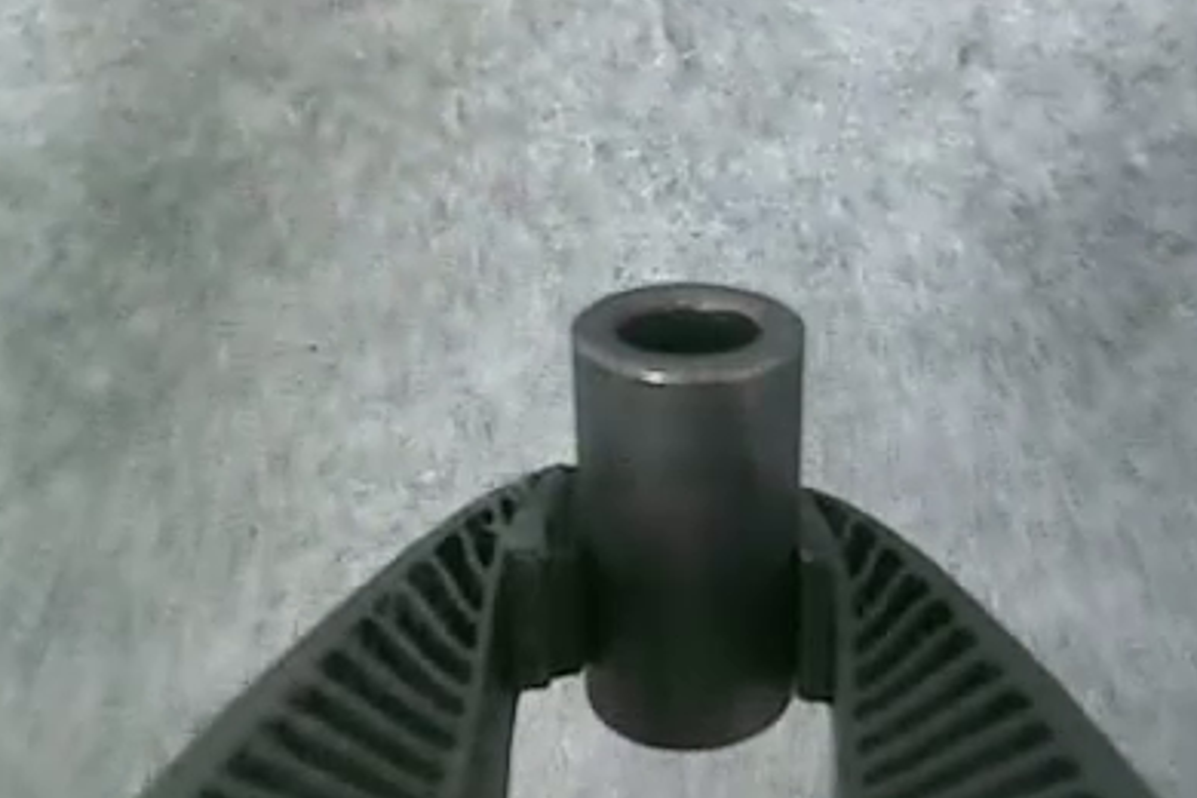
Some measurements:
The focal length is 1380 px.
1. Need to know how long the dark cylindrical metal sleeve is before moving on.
~4.3 centimetres
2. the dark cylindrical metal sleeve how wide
~2.0 centimetres
